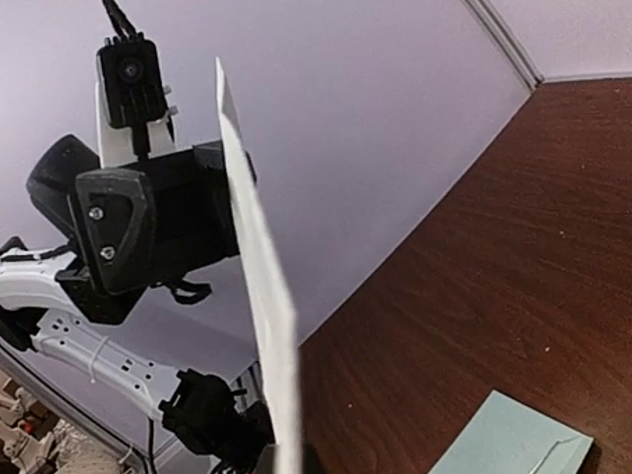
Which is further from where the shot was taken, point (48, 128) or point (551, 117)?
point (551, 117)

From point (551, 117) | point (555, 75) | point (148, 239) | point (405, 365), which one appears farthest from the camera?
point (555, 75)

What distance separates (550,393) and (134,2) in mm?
713

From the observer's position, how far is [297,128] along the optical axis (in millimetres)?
706

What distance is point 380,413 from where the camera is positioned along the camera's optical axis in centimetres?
49.8

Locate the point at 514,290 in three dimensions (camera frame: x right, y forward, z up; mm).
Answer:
(216, 485, -60)

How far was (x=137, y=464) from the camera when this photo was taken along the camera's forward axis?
751 mm

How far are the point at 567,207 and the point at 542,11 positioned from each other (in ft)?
1.192

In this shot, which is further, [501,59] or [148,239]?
[501,59]

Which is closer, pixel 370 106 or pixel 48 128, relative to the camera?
pixel 48 128

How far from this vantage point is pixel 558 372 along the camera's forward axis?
1.213 ft

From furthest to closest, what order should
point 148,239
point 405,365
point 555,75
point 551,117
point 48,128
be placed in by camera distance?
point 555,75, point 551,117, point 48,128, point 405,365, point 148,239

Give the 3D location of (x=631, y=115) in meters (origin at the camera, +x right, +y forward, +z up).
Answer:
(0.417, 0.513, 0.152)

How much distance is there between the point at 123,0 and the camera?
0.597 meters

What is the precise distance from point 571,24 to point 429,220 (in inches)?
15.48

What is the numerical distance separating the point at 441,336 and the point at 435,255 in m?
0.155

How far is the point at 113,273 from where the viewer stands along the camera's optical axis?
22.3 centimetres

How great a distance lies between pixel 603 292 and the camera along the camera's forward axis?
390 mm

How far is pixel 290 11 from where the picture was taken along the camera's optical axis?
0.670 metres

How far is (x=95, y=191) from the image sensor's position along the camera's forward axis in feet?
0.718

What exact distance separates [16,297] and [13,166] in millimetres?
257

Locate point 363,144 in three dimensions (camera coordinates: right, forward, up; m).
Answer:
(0.076, 0.740, 0.146)

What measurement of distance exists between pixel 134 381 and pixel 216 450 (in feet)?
0.452
